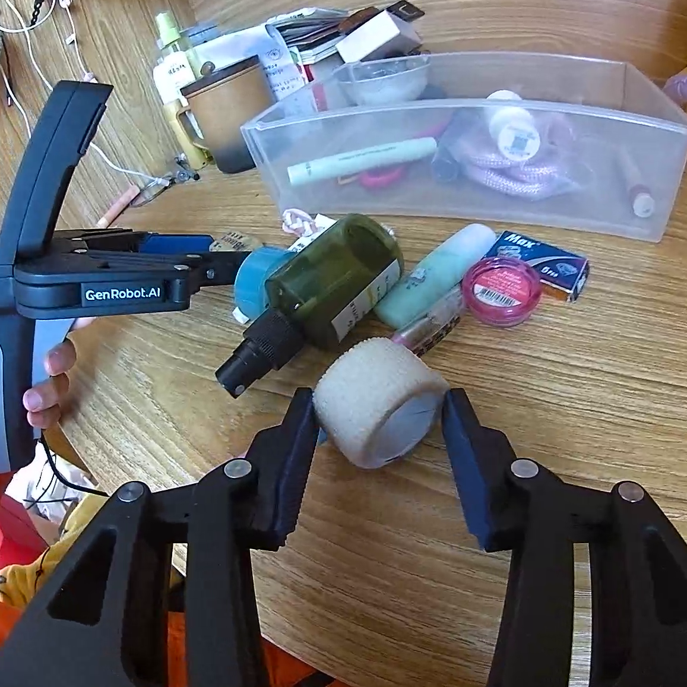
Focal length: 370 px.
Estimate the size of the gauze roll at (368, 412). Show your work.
Physical size ≈ 3.6 cm
Opposite edges: (338, 450), (415, 354)
Apparent size = √((415 − 338)² + (450 − 354)²) = 123 px
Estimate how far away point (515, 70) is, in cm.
24.2
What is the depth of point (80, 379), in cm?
19.6
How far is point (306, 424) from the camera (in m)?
0.097
